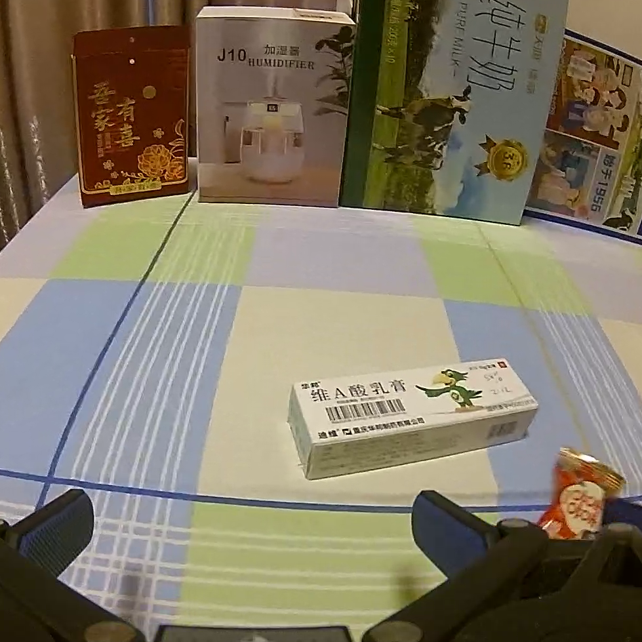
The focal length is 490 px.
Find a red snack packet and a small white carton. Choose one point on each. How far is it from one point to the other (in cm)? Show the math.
Red snack packet: pixel (585, 481), depth ≈ 20.3 cm
Small white carton: pixel (362, 422), depth ≈ 21.4 cm
Gap in the image plane ≈ 12.3 cm
Depth gap = 21.4 − 20.3 = 1.1 cm
Straight-line distance = √(gap in the image plane² + depth gap²) = √(12.3² + 1.1²) = 12.3 cm
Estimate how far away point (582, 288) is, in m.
0.365
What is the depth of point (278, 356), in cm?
28.6
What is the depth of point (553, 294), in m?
0.353
